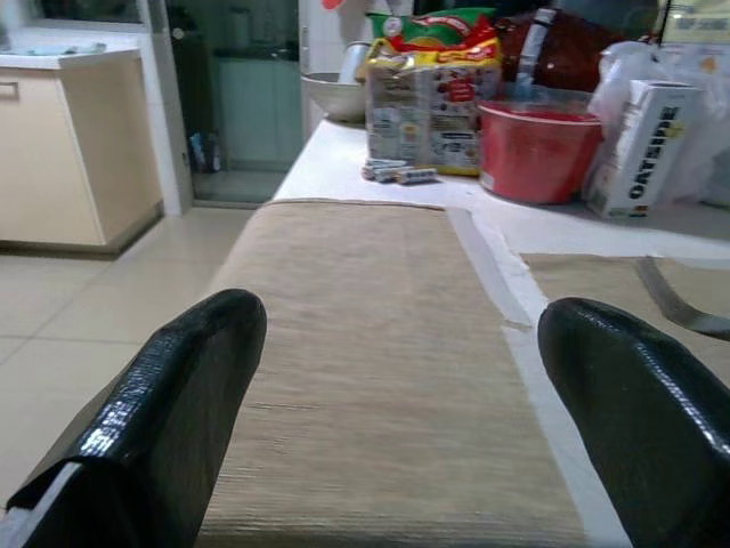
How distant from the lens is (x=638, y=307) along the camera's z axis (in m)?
0.291

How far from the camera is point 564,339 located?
0.309 feet

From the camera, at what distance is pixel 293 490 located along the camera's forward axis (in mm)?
166

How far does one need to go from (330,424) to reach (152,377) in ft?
0.460

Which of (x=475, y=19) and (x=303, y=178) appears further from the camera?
(x=475, y=19)

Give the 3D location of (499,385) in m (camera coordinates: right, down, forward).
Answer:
(0.062, 0.055, 0.222)

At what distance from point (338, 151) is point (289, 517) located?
1.631 feet

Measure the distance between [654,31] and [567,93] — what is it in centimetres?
10.0

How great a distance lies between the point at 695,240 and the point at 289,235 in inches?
13.58

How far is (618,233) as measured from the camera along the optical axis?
0.400m

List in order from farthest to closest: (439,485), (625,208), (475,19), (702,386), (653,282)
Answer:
(475,19)
(625,208)
(653,282)
(439,485)
(702,386)

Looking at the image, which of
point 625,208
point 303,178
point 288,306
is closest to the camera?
point 288,306

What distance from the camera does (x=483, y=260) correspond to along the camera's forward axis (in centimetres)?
34.1

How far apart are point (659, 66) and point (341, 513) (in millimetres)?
434

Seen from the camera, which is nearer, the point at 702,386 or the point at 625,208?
the point at 702,386

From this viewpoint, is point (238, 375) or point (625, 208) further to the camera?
point (625, 208)

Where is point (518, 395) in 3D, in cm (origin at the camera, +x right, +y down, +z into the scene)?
(7.0, 5.8, 21.6)

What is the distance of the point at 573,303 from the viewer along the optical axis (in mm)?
95

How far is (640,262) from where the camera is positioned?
348 mm

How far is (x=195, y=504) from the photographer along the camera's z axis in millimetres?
70

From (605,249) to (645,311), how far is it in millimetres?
95

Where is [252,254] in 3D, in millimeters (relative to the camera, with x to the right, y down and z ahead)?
(-84, -13, 326)

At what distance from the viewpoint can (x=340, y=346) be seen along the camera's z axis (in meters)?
0.242
